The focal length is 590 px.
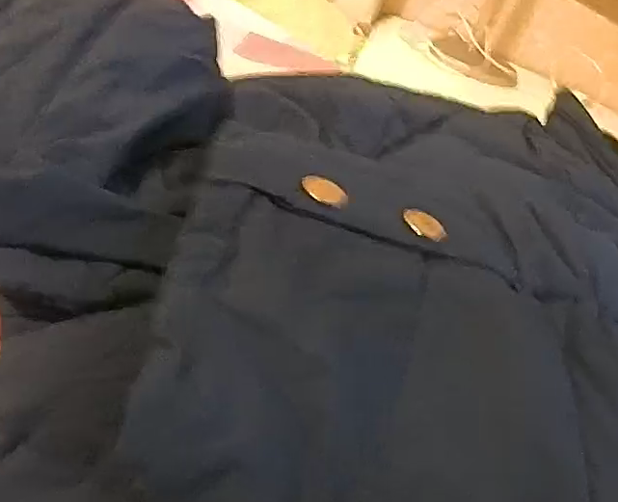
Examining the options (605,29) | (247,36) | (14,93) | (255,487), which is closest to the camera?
(255,487)

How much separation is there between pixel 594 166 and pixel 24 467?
302 millimetres

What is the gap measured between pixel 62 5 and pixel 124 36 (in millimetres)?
33

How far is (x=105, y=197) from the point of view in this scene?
154 millimetres

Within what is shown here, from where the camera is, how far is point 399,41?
88.8 centimetres

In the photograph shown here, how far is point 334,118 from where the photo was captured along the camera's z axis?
0.832 feet

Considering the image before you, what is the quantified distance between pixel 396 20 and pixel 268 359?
964 millimetres

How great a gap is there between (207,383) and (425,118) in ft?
0.664

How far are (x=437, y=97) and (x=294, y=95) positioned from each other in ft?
0.275

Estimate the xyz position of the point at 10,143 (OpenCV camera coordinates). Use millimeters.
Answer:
(-86, -34, 156)

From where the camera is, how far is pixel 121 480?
0.116 m

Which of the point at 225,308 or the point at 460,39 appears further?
the point at 460,39

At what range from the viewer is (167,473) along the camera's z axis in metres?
0.106

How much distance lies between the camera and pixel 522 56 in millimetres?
980

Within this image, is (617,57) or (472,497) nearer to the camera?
(472,497)

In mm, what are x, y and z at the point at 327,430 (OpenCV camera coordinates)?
(3, 35, 113)

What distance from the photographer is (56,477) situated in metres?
0.113

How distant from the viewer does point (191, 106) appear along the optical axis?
0.666 feet

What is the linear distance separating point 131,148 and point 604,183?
234 mm

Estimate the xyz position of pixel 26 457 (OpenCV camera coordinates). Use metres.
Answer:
(-0.062, 0.041, 0.113)

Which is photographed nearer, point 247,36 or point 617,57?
point 247,36

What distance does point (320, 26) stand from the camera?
2.729ft

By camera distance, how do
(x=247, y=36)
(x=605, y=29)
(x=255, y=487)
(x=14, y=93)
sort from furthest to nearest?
(x=605, y=29)
(x=247, y=36)
(x=14, y=93)
(x=255, y=487)
